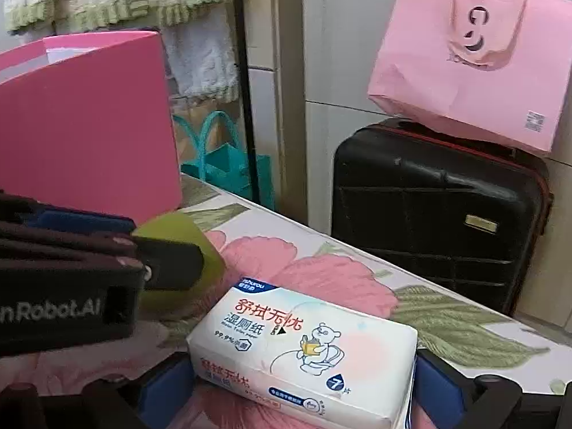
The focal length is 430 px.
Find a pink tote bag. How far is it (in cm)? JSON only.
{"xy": [476, 59], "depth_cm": 56.2}
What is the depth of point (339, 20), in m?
0.776
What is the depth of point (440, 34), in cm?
58.9
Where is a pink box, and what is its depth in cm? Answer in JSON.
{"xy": [66, 121], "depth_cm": 17.8}
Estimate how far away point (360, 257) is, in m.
0.219
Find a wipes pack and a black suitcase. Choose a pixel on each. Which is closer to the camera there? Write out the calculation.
Wipes pack: pixel (333, 366), depth ≈ 12.6 cm
Black suitcase: pixel (457, 211), depth ≈ 60.8 cm
Compare the depths: 12.6 < 60.8
Closer: wipes pack
